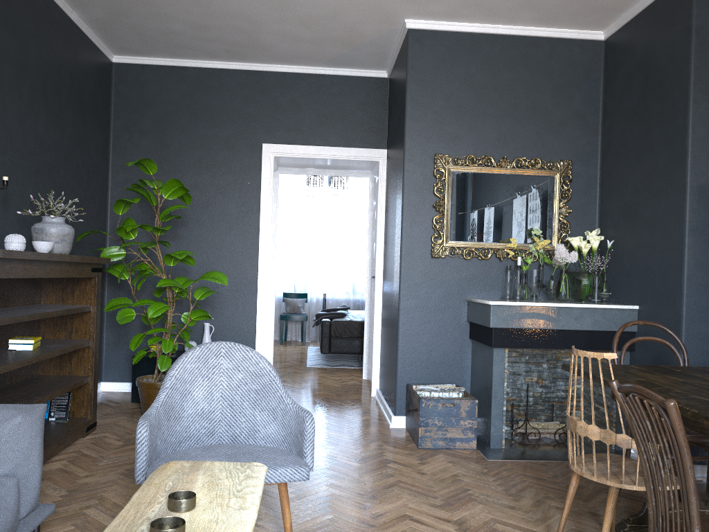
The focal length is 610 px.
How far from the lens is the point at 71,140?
15.3ft

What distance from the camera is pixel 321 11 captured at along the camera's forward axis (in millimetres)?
4422

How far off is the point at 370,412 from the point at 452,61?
110 inches

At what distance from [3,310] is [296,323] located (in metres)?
6.81

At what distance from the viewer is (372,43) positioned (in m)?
4.99

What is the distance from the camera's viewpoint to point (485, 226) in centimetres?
457

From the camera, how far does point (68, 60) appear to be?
455 cm

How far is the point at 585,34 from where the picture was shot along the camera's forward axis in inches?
182

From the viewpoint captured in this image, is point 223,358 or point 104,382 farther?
point 104,382

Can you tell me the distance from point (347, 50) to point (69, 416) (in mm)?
3549

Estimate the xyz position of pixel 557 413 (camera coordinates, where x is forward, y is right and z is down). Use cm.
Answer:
(458, 152, 103)

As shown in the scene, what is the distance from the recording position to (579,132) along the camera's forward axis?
4636mm

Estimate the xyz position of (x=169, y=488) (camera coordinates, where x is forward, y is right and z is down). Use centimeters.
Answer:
(157, -47, 54)

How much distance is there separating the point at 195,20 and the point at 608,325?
3.71 m

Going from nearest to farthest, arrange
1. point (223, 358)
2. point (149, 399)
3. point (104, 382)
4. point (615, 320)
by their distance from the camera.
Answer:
point (223, 358) → point (615, 320) → point (149, 399) → point (104, 382)

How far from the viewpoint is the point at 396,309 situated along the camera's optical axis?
4666 mm

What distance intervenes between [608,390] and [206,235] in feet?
11.7

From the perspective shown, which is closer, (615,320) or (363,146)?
(615,320)

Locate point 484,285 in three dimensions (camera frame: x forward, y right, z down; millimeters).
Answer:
(4589, 970, 74)

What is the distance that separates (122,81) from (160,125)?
0.52 meters

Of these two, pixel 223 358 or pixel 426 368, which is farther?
pixel 426 368

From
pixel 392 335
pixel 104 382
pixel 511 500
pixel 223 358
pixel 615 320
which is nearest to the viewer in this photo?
pixel 223 358

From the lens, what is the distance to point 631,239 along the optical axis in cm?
415
